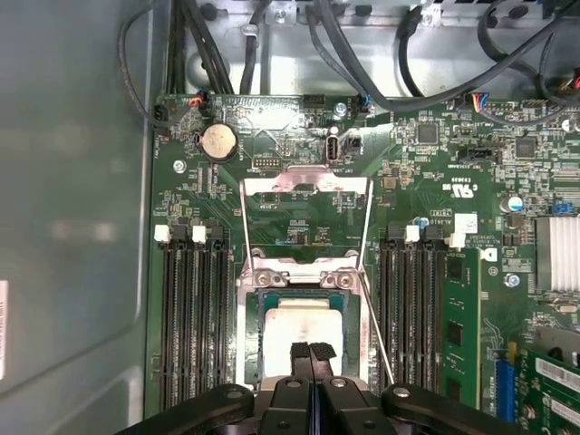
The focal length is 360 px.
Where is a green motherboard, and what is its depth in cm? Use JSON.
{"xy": [441, 189], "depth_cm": 21.0}
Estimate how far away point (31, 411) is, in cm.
12.0
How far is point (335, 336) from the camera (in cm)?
19.8
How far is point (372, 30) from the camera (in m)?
0.229
